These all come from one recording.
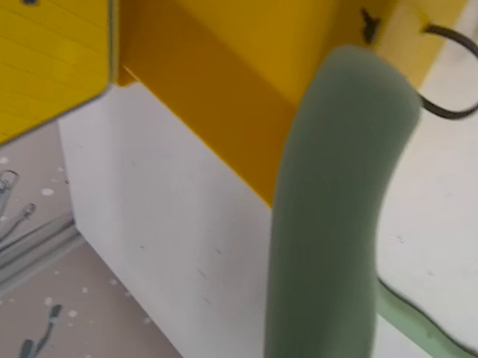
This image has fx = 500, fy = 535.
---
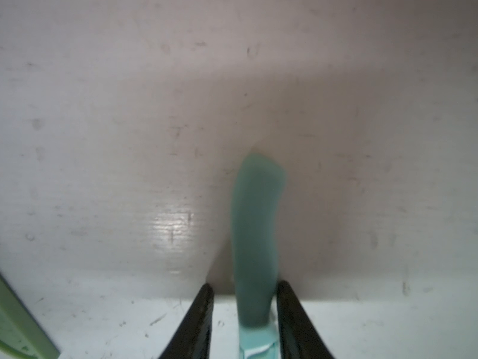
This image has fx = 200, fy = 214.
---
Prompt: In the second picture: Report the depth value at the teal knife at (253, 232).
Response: 8.4 centimetres.

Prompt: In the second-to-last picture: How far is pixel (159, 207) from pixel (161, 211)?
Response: 0.5 centimetres.

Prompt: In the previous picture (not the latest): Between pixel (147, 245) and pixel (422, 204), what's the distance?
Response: 38.9 centimetres.

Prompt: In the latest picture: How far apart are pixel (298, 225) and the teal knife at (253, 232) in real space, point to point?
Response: 1.9 centimetres.

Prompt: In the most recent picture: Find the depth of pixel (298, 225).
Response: 8.6 centimetres.

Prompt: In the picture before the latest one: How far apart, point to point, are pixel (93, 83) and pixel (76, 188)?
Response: 46.1 centimetres.

